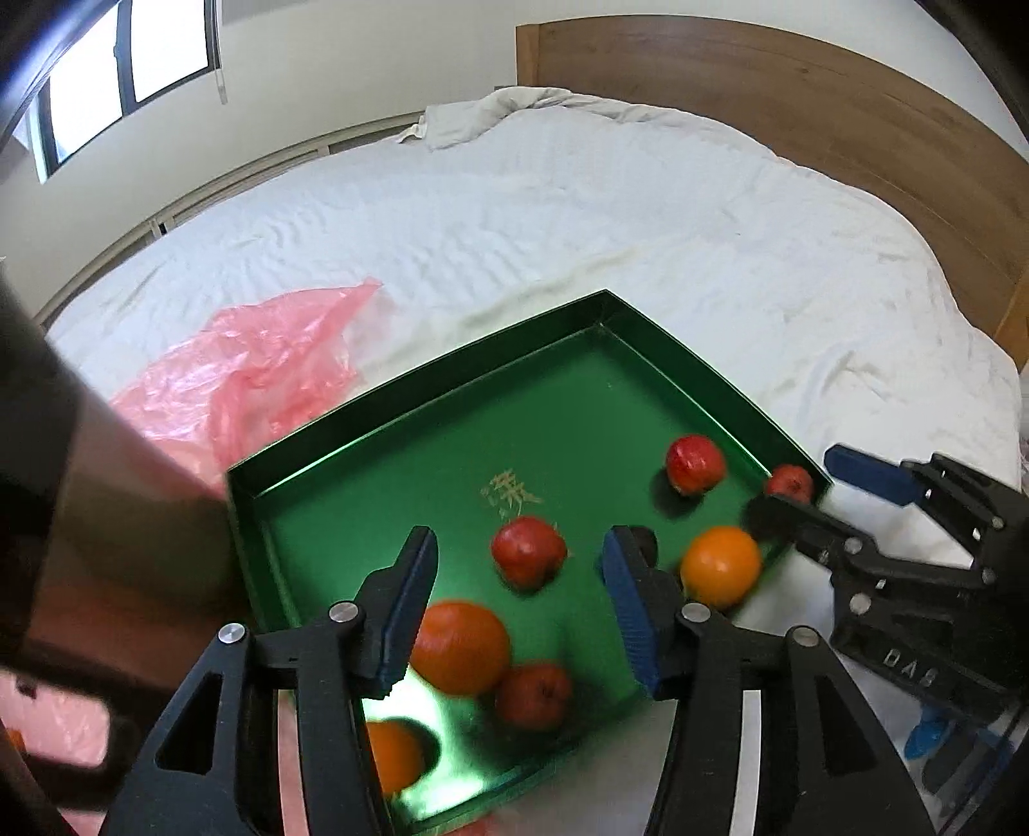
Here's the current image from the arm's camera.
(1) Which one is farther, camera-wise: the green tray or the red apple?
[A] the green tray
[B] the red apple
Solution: [A] the green tray
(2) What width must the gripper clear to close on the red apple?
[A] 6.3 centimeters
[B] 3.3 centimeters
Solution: [B] 3.3 centimeters
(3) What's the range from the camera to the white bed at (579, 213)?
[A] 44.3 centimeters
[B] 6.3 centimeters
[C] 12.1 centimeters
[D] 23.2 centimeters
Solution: [A] 44.3 centimeters
